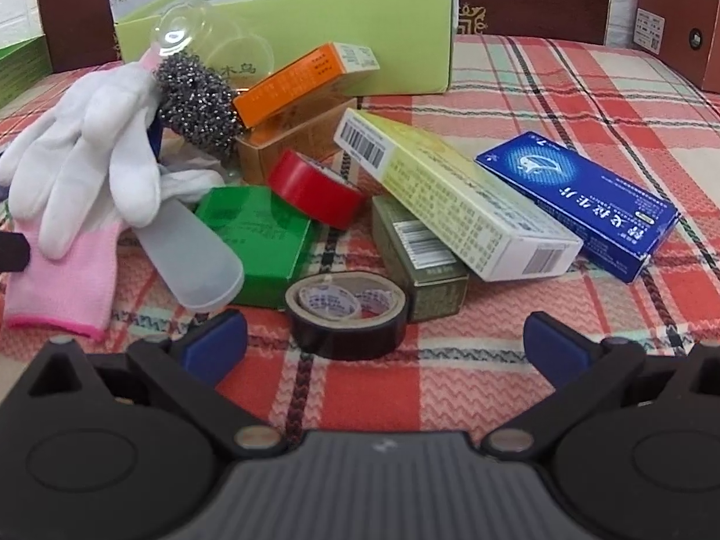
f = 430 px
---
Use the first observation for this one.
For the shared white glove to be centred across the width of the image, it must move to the right.
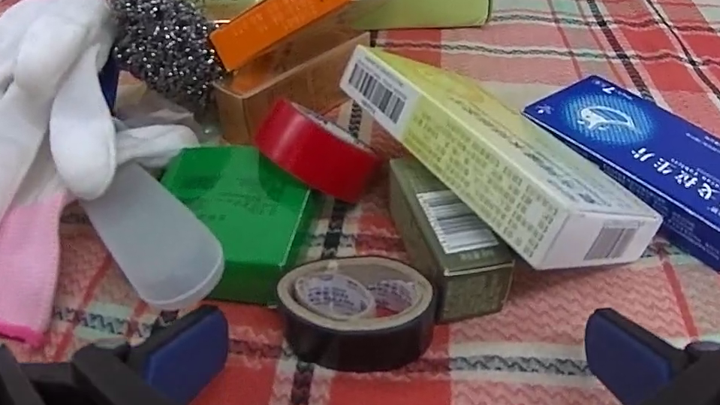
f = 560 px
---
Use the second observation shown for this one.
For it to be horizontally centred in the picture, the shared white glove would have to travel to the right.
